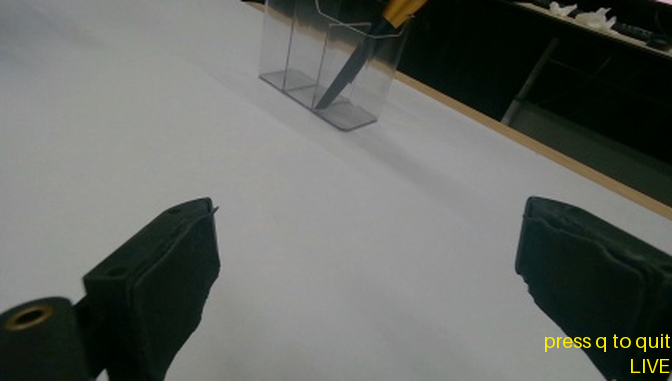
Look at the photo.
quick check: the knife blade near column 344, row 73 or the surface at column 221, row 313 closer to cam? surface at column 221, row 313
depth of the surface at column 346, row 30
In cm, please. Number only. 27.4
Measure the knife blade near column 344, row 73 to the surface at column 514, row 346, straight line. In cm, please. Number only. 23.0
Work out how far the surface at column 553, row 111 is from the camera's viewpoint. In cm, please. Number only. 153.7
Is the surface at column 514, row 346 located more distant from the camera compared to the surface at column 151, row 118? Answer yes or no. no
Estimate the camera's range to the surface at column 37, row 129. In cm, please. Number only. 21.9
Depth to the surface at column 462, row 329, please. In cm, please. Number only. 18.2
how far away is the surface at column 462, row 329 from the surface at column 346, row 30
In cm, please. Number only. 22.9
